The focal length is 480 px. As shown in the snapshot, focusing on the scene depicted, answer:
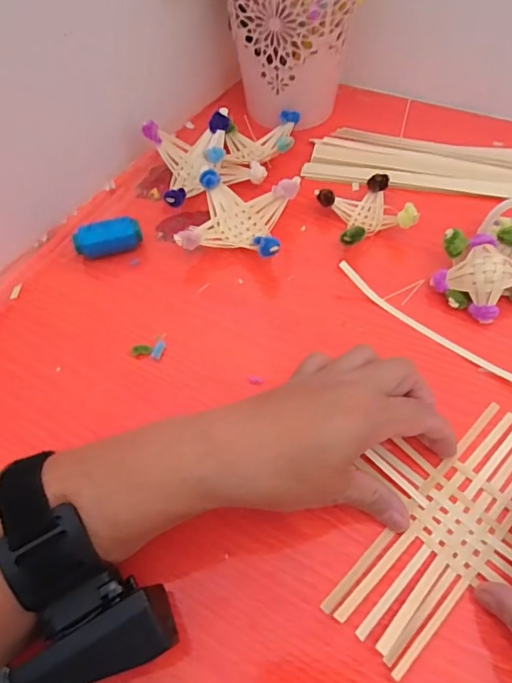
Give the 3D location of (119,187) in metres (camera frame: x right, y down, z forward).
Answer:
(-0.129, -0.145, 0.456)

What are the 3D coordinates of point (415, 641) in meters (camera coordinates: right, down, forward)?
(0.079, 0.148, 0.239)

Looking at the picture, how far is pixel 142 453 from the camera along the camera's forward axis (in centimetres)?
22.6

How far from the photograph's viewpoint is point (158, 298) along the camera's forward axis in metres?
0.382

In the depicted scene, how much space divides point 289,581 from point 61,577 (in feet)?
0.387

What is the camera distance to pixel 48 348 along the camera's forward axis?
357mm

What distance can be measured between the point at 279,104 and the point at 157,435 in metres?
0.377

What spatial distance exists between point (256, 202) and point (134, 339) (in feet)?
0.532

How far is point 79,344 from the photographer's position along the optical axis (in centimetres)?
35.7

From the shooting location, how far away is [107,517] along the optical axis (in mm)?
215

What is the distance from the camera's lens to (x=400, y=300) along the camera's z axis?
369 millimetres

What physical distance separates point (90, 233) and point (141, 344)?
10.7cm

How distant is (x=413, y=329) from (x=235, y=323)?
13.1 centimetres

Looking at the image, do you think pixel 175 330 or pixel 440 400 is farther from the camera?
pixel 175 330

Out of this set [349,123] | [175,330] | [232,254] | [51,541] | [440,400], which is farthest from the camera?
[349,123]

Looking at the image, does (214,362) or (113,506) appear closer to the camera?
(113,506)

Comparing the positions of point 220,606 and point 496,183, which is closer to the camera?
point 220,606

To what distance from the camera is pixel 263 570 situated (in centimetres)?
26.6

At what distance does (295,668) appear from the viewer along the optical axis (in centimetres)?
24.0

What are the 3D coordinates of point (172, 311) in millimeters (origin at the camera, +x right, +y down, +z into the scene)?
(-64, -23, 373)

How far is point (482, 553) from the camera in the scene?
265 millimetres

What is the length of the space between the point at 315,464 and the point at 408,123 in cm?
41.8

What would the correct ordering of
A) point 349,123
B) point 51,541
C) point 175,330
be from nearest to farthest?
1. point 51,541
2. point 175,330
3. point 349,123
